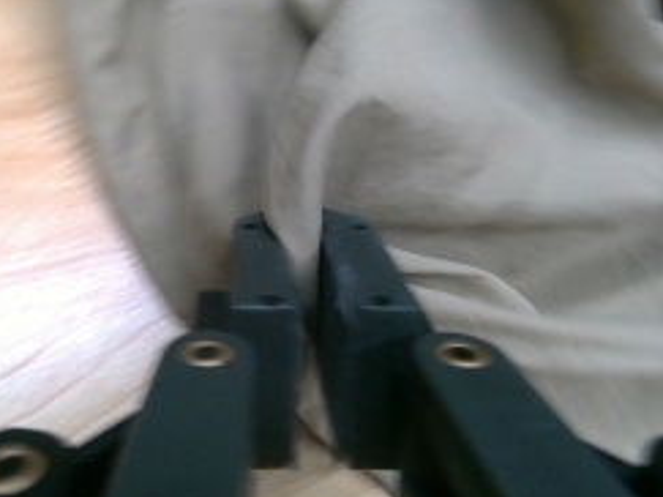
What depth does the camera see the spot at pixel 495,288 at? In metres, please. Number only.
0.137
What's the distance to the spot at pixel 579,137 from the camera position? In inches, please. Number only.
6.5
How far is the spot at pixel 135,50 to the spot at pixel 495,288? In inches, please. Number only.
4.3
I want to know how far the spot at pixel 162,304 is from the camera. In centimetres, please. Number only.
13.0
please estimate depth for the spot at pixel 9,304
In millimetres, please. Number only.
126
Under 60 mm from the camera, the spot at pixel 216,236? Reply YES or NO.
NO
